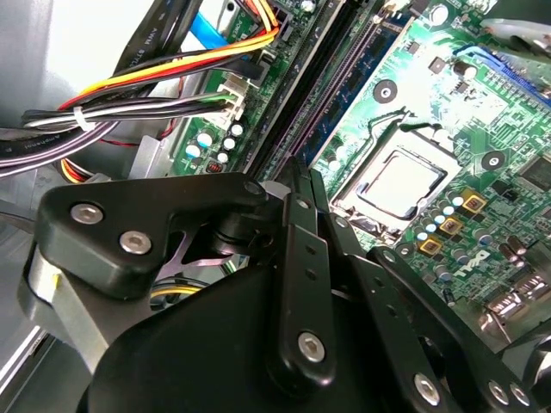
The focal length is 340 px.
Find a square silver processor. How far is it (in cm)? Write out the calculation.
Location: (411, 163)
Edge pixels: (360, 227), (440, 129)
Size in the image = √((440 - 360)² + (227 - 129)²) = 127 px
Real size ≈ 7.2 cm
Depth = focal length × real size / size in the image = 340 × 7.2 / 127 = 19.3 cm
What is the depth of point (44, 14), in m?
0.17
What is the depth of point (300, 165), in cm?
16.1
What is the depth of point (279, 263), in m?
0.09
